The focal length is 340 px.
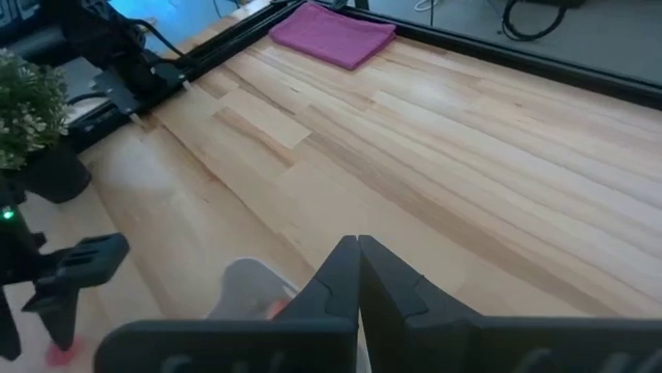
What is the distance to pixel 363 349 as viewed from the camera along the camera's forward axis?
280 mm

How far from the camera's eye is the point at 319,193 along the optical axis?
0.40 metres

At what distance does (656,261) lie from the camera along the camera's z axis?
27.8 cm

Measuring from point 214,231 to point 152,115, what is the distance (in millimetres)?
313

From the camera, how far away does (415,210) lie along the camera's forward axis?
1.162 ft

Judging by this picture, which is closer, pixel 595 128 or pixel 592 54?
pixel 595 128

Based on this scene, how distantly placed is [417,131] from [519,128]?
118 millimetres

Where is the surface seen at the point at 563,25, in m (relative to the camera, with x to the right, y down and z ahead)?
(1.338, -0.925, 1.889)

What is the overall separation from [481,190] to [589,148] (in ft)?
0.42

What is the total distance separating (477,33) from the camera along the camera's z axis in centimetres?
202.8

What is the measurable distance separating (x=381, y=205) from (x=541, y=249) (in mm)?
155

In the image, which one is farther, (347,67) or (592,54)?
(592,54)

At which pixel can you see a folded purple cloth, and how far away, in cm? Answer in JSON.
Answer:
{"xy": [333, 33], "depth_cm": 60.7}

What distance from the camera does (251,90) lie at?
1.851ft

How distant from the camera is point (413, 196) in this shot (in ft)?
1.20

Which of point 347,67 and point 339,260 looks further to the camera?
point 347,67

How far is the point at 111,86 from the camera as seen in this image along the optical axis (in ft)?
2.06

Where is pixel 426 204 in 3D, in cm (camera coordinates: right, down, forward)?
(10.4, 1.8, 35.6)
